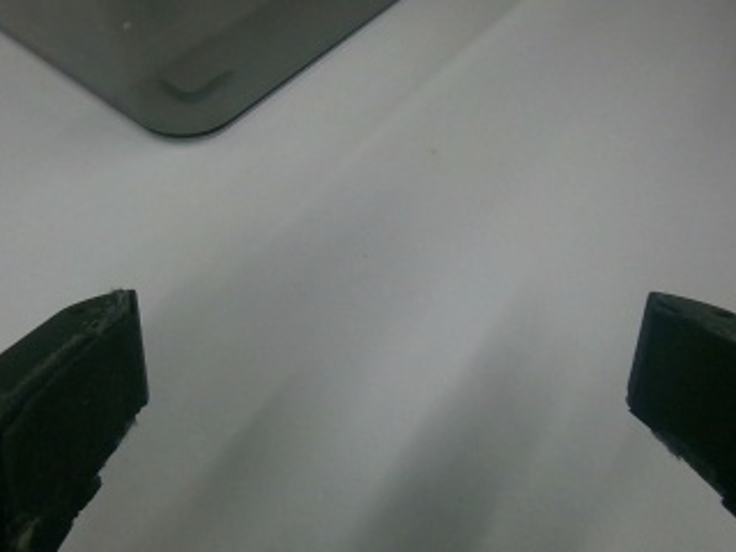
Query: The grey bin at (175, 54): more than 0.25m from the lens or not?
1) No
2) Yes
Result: 1
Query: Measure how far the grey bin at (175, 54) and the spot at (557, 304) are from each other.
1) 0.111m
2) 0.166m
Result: 2
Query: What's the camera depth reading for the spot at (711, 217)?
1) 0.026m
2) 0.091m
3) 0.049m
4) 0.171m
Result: 4
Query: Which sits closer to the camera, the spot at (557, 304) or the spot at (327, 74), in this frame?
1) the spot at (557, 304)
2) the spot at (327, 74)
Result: 1
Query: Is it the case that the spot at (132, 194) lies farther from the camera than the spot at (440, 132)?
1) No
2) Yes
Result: 1
